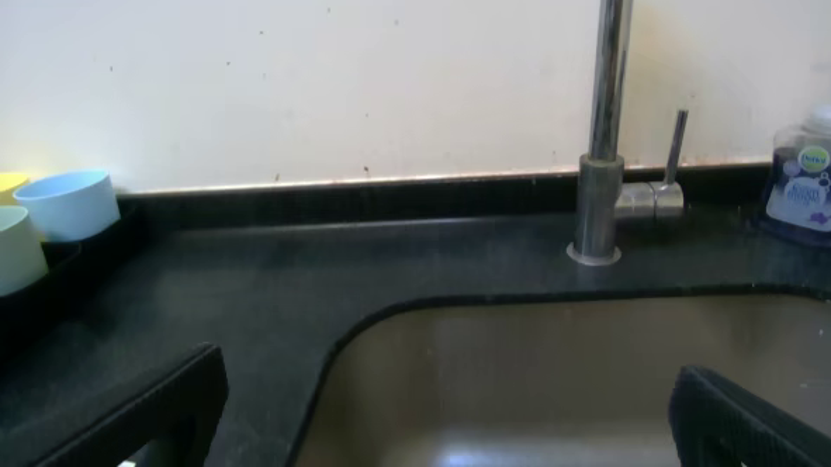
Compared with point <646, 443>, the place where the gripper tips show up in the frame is higher.
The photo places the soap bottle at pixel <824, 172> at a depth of 35.4 centimetres.
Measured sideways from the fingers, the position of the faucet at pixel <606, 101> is 10.3 centimetres right.
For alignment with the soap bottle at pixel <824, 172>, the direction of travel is right.
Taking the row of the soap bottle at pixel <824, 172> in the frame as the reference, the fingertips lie below it.
